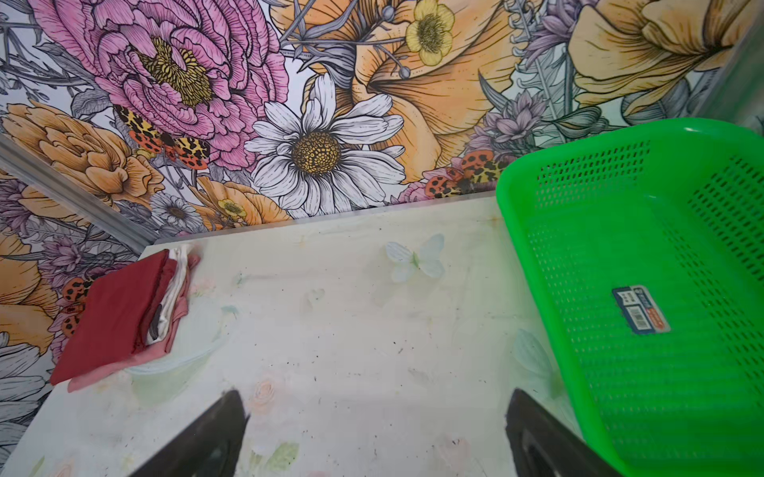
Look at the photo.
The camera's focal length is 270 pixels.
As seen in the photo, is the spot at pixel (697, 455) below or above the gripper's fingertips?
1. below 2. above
1. below
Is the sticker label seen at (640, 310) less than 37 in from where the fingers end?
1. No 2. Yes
2. Yes
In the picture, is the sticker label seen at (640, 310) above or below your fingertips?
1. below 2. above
2. above
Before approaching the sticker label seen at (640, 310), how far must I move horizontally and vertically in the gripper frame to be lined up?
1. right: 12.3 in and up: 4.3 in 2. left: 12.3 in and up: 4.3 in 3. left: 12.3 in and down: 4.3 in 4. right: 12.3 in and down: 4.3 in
4. right: 12.3 in and down: 4.3 in
